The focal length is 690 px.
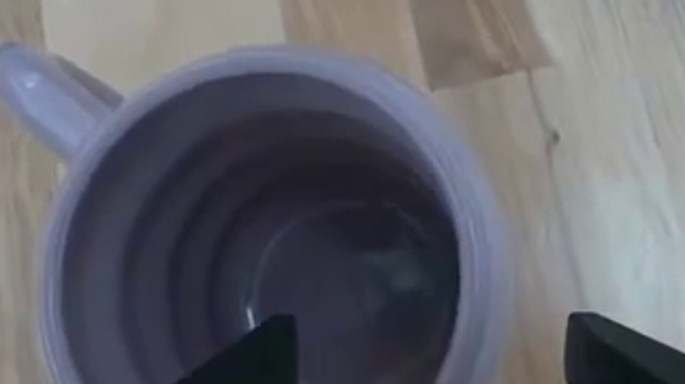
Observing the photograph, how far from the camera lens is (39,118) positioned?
143 millimetres

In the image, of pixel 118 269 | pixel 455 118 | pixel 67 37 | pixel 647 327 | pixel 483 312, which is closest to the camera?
pixel 483 312

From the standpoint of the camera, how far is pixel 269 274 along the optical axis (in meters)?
0.212

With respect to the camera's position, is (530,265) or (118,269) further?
(530,265)

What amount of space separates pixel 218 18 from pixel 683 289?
0.177 meters

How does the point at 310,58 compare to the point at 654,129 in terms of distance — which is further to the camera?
the point at 654,129

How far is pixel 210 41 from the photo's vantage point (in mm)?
245

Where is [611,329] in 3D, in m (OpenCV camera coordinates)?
(0.038, 0.019, 0.096)

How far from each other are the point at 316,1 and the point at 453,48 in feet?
0.166

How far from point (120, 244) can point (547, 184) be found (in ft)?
0.442

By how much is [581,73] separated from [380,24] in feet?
0.223

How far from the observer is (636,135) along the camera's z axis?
0.214m

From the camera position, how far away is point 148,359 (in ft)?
0.464

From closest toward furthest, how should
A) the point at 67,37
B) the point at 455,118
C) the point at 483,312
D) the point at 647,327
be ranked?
1. the point at 483,312
2. the point at 647,327
3. the point at 455,118
4. the point at 67,37

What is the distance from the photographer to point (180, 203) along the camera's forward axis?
0.497ft

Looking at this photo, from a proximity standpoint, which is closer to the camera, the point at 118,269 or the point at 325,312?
the point at 118,269

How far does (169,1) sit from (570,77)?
14.2cm

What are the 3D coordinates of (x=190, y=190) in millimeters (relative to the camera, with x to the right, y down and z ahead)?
(-33, 0, 152)

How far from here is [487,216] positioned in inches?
4.36

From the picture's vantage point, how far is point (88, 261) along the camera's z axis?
127 millimetres

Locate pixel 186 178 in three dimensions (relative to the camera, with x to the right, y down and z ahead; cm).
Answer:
(-3.3, -0.3, 14.7)

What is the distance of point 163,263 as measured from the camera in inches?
6.04

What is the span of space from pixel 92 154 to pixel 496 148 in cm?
13.5
